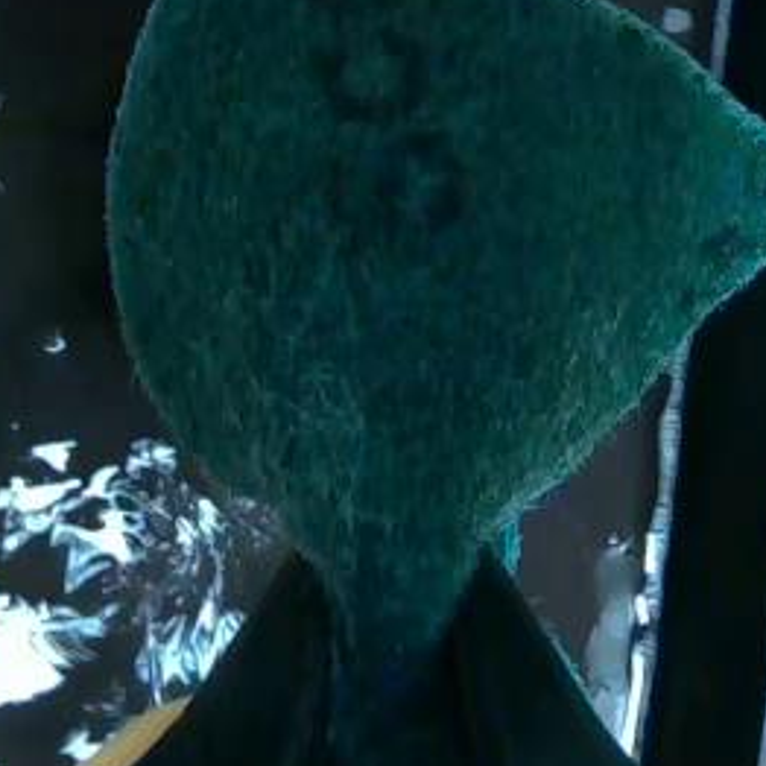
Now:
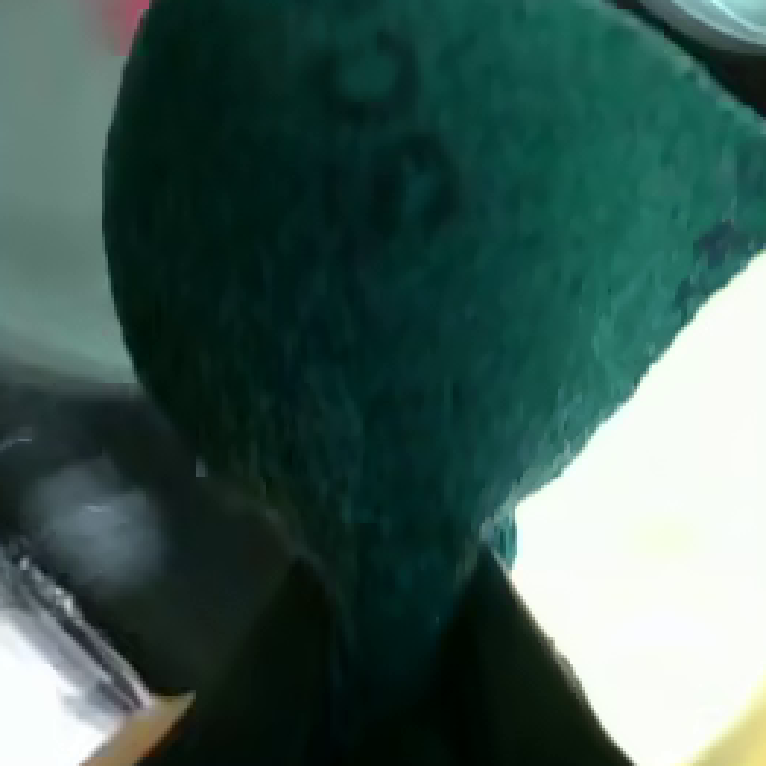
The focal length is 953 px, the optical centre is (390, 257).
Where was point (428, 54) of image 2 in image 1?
moved
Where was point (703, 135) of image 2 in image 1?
moved
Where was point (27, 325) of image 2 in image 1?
out of view
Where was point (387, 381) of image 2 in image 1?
moved
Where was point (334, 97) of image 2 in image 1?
moved
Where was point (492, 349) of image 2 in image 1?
moved
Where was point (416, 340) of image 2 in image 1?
moved
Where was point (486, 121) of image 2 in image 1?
moved
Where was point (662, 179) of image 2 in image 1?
moved
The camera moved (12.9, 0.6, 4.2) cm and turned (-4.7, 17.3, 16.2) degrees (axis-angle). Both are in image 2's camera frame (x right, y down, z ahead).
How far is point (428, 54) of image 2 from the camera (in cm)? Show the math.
Match in image 1: it moved, so can't triangulate
Estimated depth ≈ 7.8 cm
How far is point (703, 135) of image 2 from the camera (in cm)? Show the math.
Match in image 1: it moved, so can't triangulate
Estimated depth ≈ 8.6 cm
